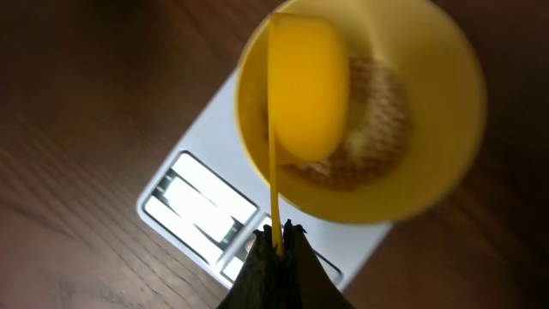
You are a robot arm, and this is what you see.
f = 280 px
Operator: Along the direction of approach, how far does the pale yellow bowl at x=433, y=185 lie ahead of the tips? Measure in centimetres. Use a full sentence.
Robot: Moving straight along its axis, the tool tip reaches the level of the pale yellow bowl at x=433, y=185 after 4.7 centimeters.
Operator: Does the direction the gripper faces take it within 3.7 centimeters of the pale yellow bowl at x=433, y=185? Write 1 for yes and 0 for no.
Robot: 0
